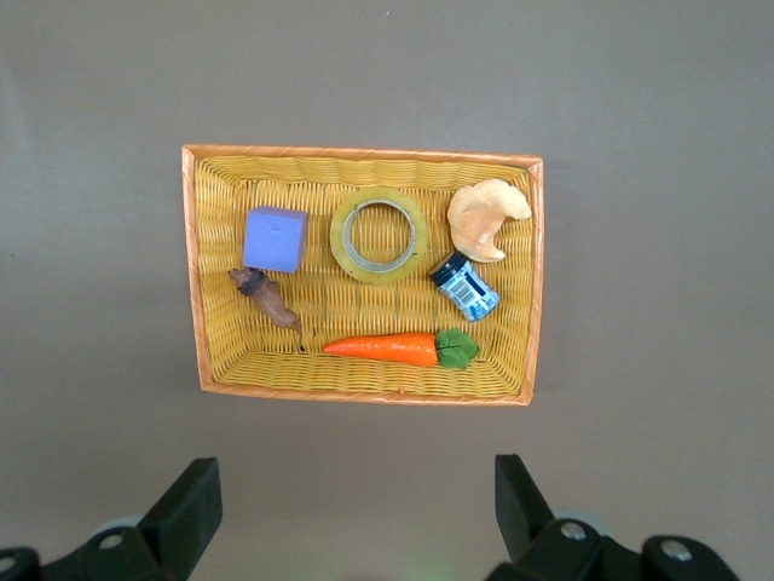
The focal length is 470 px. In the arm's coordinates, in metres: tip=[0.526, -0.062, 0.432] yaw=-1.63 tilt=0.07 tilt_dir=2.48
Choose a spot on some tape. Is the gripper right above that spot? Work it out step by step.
Tape: at (377, 272)
Going straight down, the gripper lands at: (391, 285)
Offset right in the picture ≈ -0.015 m
Offset up in the picture ≈ 0.015 m
Picture right, in the arm's axes = (cos(yaw), sin(yaw)) = (cos(-1.63), sin(-1.63)) = (-0.059, -0.998)
Picture up, in the arm's axes = (-sin(yaw), cos(yaw)) = (0.998, -0.059)
Move = offset right × picture right + offset up × picture up = -0.015 × (-0.059, -0.998) + 0.015 × (0.998, -0.059) = (0.016, 0.014) m
Goal = tip + move = (0.526, -0.062) + (0.016, 0.014) = (0.542, -0.048) m
Distance to move = √(0.016² + 0.014²) = 0.021 m
Lined up (within 0.02 m)? 0.021 ≥ 0.02, so no
